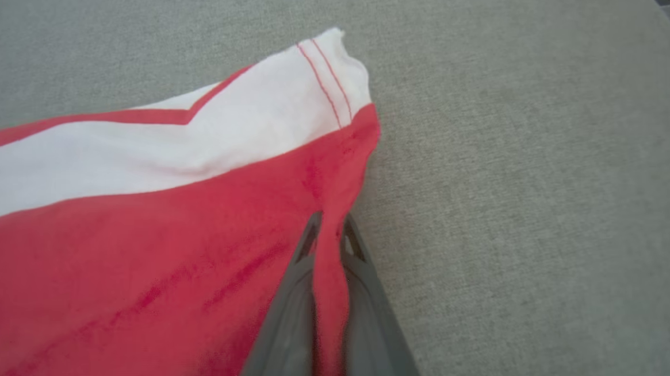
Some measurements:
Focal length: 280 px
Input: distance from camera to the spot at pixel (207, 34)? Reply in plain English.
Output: That's 17cm.
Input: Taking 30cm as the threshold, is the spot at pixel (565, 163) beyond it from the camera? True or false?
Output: false
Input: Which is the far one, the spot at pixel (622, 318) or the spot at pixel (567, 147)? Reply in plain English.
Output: That's the spot at pixel (567, 147).
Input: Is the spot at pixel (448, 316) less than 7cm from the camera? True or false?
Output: false
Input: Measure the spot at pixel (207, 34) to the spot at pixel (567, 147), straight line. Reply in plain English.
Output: About 20cm.
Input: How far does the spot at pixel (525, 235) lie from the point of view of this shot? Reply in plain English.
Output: Roughly 11cm from the viewpoint.
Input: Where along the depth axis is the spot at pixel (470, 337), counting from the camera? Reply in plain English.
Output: I'd say 10cm.
